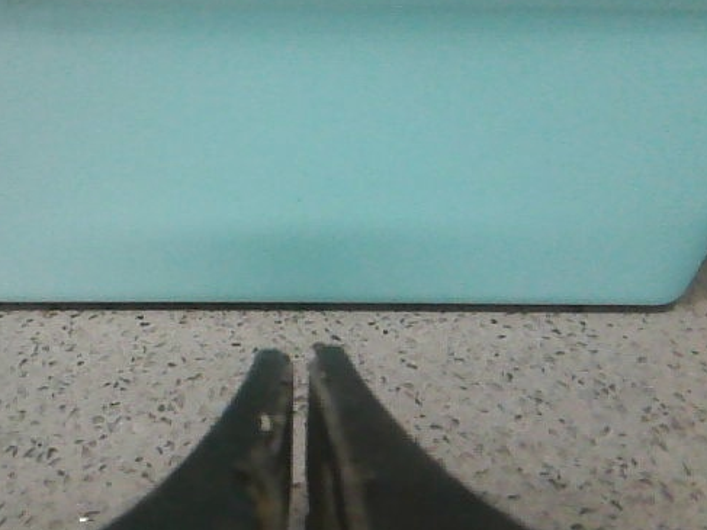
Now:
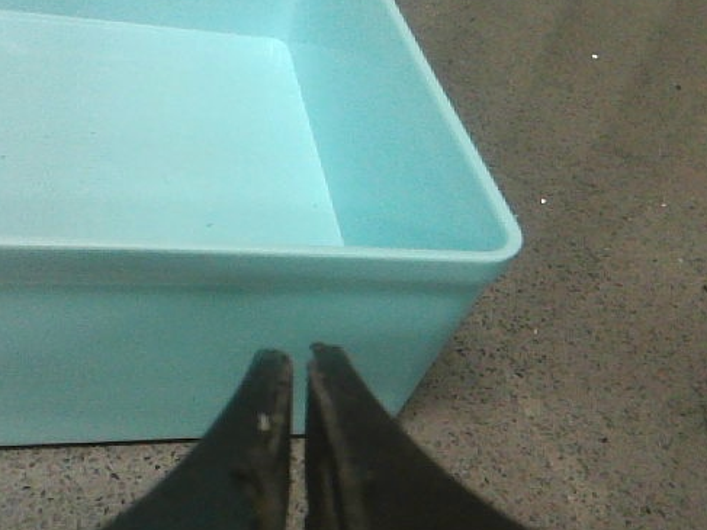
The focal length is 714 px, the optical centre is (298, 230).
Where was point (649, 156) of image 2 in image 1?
out of view
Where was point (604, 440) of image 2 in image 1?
out of view
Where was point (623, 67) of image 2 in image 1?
out of view
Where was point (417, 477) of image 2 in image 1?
on the gripper
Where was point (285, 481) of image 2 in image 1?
on the gripper
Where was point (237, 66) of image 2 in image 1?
hidden
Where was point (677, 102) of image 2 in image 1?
out of view
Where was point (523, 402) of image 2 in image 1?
out of view
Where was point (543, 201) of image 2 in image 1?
out of view
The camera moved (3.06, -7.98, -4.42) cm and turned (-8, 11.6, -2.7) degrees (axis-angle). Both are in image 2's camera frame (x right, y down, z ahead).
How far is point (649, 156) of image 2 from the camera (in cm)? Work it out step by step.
Match in image 1: out of view, so can't triangulate
Depth ~ 46.1 cm
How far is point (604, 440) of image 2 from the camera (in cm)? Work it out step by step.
Match in image 1: out of view, so can't triangulate
Depth ~ 28.6 cm
